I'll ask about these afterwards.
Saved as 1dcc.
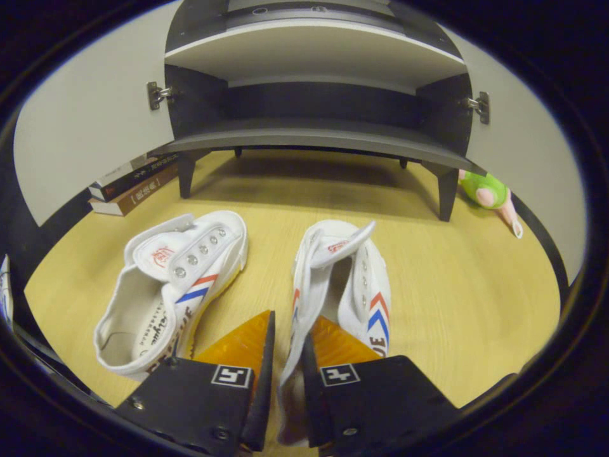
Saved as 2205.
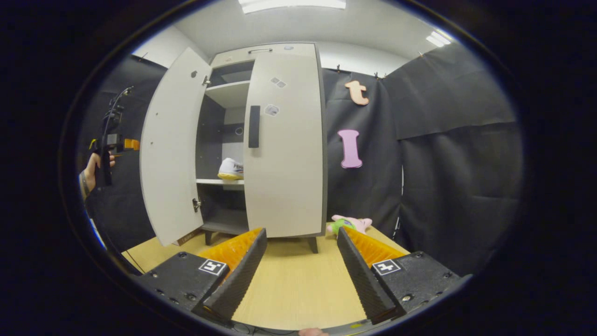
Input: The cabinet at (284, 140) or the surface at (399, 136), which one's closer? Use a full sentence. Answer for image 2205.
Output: Comparing the surface at (399, 136) and the cabinet at (284, 140), the smaller distance from the camera belongs to the cabinet at (284, 140).
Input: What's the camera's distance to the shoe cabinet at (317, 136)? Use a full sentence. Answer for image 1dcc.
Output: The distance between the lens and the shoe cabinet at (317, 136) is 21.2 cm.
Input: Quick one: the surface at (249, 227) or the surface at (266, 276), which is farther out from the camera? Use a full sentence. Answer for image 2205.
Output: As for the surface at (266, 276) and the surface at (249, 227), the farther away is the surface at (249, 227).
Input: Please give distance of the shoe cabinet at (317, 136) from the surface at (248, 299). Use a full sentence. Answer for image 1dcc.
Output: The distance from the shoe cabinet at (317, 136) to the surface at (248, 299) is 20.9 cm.
